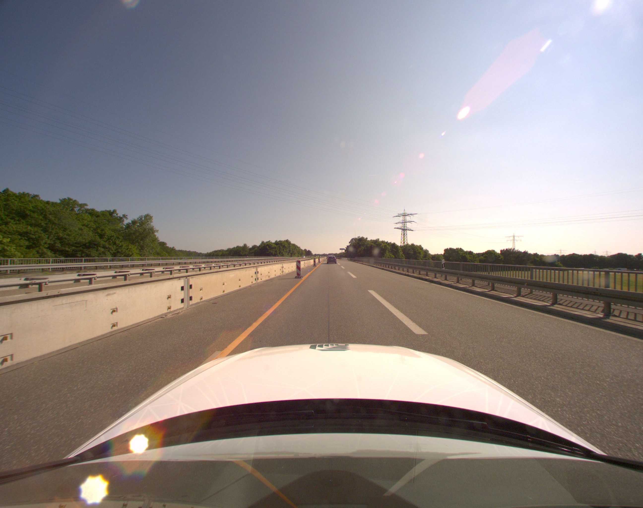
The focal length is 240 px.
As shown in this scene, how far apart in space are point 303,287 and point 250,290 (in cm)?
238

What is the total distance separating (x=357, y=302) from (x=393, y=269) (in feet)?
58.7

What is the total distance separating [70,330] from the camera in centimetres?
390

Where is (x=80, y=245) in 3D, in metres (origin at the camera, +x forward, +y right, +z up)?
(36.15, -36.83, 1.04)

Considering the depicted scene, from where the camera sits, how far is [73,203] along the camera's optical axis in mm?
64592

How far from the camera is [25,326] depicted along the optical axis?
3381 millimetres

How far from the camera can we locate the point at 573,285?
7514mm

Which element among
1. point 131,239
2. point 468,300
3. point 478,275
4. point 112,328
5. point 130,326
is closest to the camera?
point 112,328

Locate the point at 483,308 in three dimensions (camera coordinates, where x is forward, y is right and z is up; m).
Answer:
(6.79, 4.44, -1.56)

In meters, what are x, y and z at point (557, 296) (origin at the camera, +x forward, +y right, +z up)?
(7.17, 6.88, -1.28)

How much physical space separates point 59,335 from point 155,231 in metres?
69.4

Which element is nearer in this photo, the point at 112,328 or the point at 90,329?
the point at 90,329

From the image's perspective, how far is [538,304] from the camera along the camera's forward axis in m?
6.84

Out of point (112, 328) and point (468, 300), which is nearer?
point (112, 328)

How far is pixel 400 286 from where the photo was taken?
11.8 m

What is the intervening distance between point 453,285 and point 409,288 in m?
2.14

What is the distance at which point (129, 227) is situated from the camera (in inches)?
2125

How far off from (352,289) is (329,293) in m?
1.70

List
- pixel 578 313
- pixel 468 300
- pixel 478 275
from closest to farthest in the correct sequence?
pixel 578 313 → pixel 468 300 → pixel 478 275

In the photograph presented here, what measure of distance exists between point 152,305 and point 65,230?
153ft

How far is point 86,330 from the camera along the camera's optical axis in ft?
13.8

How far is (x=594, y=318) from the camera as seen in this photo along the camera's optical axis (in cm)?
531

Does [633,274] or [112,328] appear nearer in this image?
[112,328]
